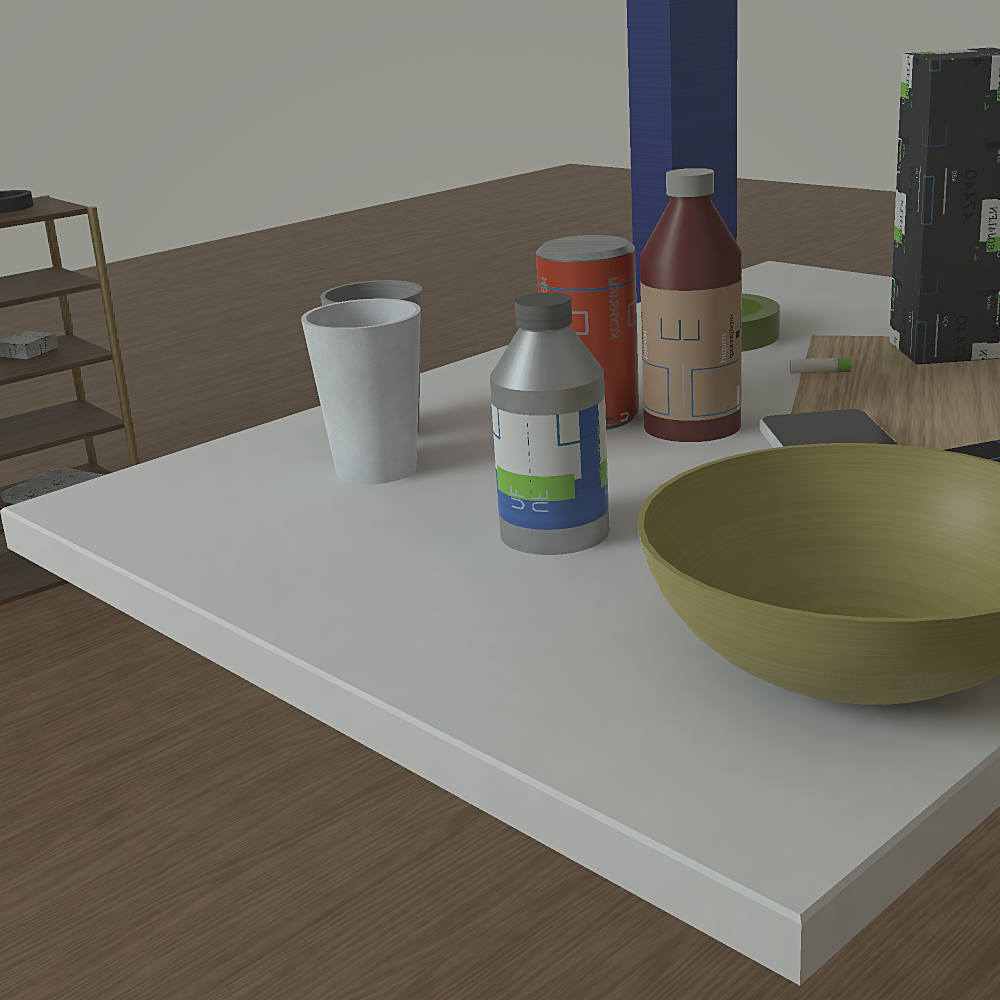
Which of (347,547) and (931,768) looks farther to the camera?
(347,547)

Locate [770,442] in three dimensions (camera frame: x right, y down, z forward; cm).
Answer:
(17.4, -3.7, 89.4)

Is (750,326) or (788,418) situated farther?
(750,326)

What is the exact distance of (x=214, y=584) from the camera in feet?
2.458

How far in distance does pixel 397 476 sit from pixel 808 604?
0.303 m

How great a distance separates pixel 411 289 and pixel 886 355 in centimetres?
37.7

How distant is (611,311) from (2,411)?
309.3cm

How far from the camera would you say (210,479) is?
90.1 centimetres

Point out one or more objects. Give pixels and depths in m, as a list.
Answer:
- bottle [691,316]: 0.880 m
- box [948,208]: 0.995 m

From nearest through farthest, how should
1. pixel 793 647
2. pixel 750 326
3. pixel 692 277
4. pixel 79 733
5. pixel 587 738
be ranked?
pixel 793 647, pixel 587 738, pixel 692 277, pixel 750 326, pixel 79 733

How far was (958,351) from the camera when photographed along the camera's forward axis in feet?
3.395

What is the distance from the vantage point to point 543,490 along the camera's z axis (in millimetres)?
744

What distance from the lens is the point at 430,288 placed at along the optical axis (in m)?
4.696

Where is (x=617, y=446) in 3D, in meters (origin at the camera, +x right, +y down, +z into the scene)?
(0.077, -0.035, 0.913)

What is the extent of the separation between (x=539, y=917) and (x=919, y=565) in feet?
3.542

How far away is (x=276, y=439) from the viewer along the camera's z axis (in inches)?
38.12

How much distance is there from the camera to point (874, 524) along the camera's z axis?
693 mm

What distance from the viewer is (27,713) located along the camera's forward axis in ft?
7.109
